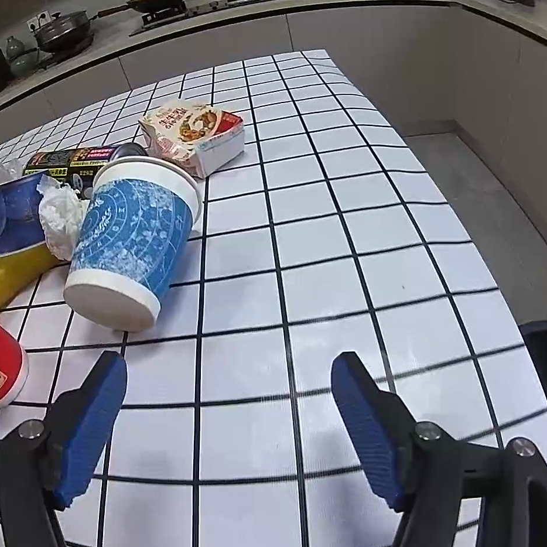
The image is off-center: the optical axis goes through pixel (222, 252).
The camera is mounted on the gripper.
<question>Report the vector from the camera to the blue-and-white patterned cup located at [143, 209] as three numbers in centimetres, with axes x forward, y left, z up.</question>
<answer>(18.6, 4.3, 2.8)</answer>
